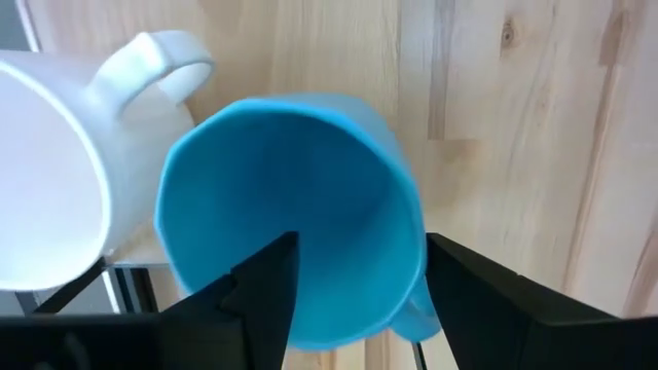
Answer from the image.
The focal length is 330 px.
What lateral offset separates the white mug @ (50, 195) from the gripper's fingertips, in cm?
10.8 to the left
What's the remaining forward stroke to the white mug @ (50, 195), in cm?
1.0
